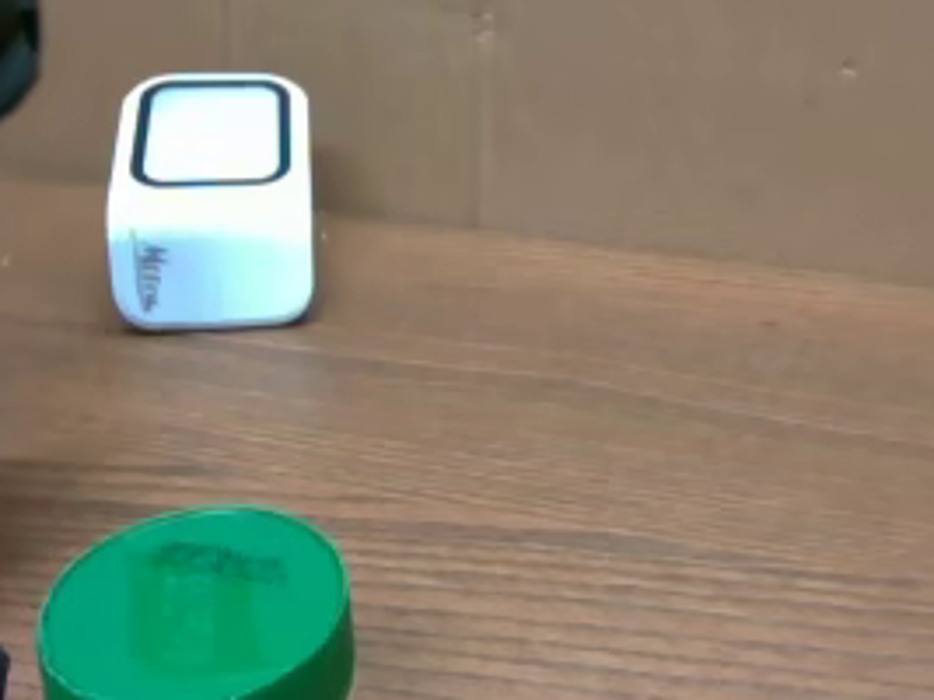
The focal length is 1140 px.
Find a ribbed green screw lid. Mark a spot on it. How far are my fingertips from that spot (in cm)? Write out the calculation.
Where the fingertips would meet: pixel (596, 692), depth ≈ 9.5 cm
Ribbed green screw lid: pixel (201, 607), depth ≈ 24.7 cm
Forward = object depth - fingertip depth = 24.7 - 9.5 = 15.2 cm
Right of the fingertips ≈ -8.7 cm
Down from the fingertips ≈ 3.8 cm
Distance = √(forward² + right² + down²) = √(15.2² + (-8.7)² + 3.8²) = 17.9 cm
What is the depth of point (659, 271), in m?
0.623
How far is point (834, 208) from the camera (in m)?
0.618
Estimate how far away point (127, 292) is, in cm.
51.2
